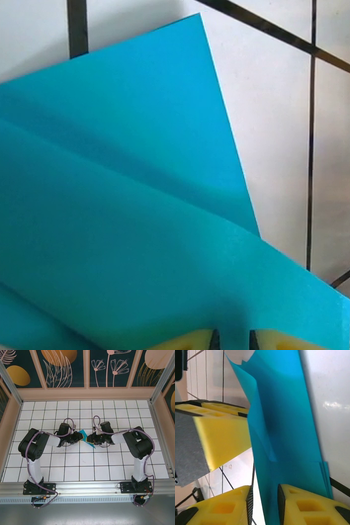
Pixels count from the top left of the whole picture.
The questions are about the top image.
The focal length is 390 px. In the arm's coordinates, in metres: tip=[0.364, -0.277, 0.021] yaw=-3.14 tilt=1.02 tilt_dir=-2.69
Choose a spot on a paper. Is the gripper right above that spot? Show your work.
Paper: pixel (112, 212)
Where the gripper would land: (221, 342)
Gap right in the picture: about -0.026 m
Gap up in the picture: about 0.034 m
Picture right, in the arm's axes = (cos(yaw), sin(yaw)) = (cos(-3.14), sin(-3.14)) = (-1.000, -0.002)
Picture up, in the arm's axes = (-sin(yaw), cos(yaw)) = (0.002, -1.000)
Move = gap right * picture right + gap up * picture up = -0.026 * (-1.000, -0.002) + 0.034 * (0.002, -1.000) = (0.026, -0.034) m
Target = tip + move = (0.364, -0.277) + (0.026, -0.034) = (0.390, -0.311) m
Distance to move = sqrt(0.026^2 + (-0.034)^2) = 0.043 m
Lined up (within 0.02 m)? 0.043 >= 0.02, so no
